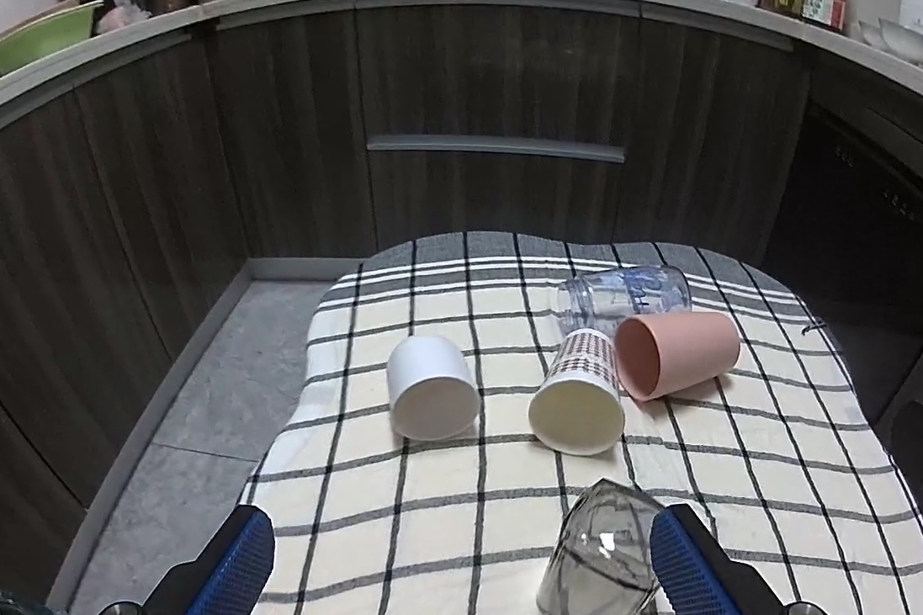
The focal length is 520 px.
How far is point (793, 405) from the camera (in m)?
0.438
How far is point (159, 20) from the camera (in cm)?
73.9
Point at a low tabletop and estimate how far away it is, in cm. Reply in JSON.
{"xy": [881, 532], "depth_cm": 32.4}
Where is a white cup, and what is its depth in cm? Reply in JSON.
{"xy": [431, 389], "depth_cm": 37.7}
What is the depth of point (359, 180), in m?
1.193
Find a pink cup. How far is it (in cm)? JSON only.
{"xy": [675, 355], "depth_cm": 40.5}
